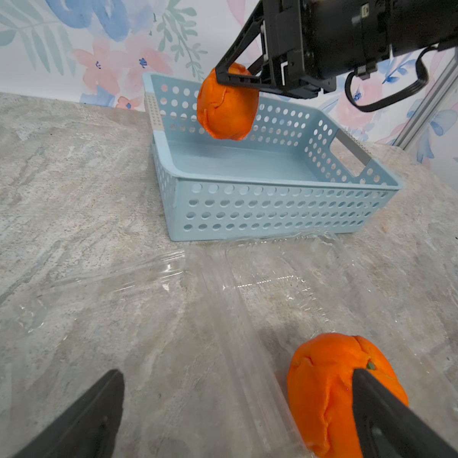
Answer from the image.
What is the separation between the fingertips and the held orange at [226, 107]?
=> About 24.1cm.
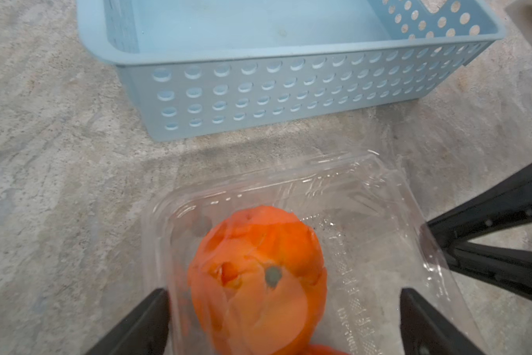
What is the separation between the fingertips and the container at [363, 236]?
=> About 11.7cm.
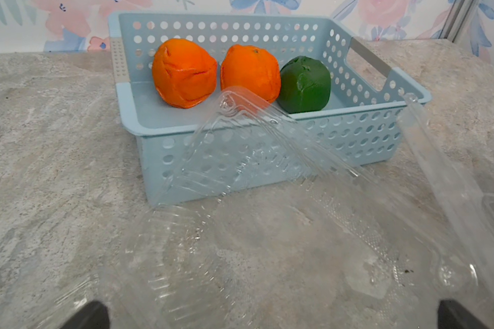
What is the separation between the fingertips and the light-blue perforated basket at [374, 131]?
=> About 27.5cm.
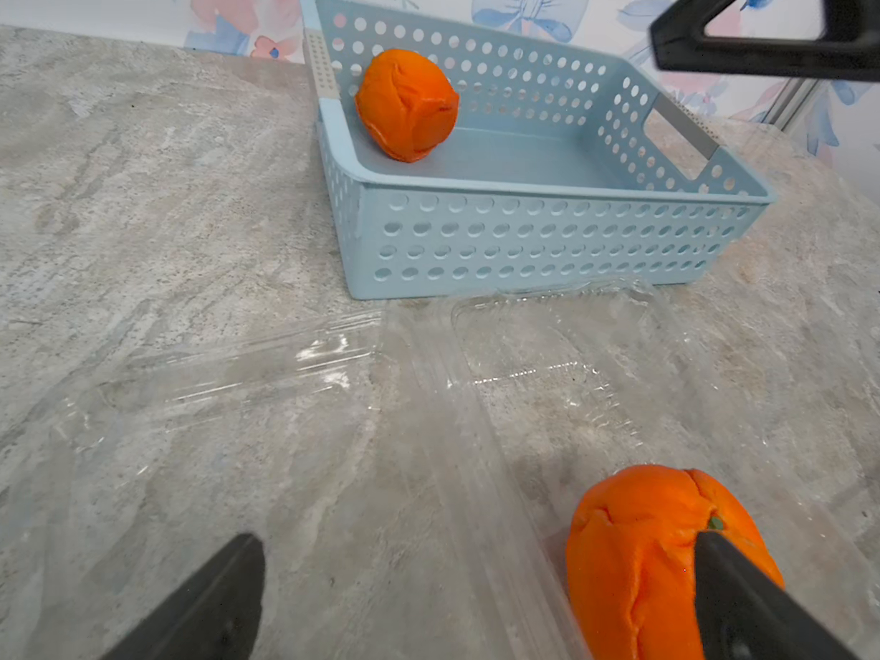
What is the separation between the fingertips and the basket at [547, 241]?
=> About 20.2cm.
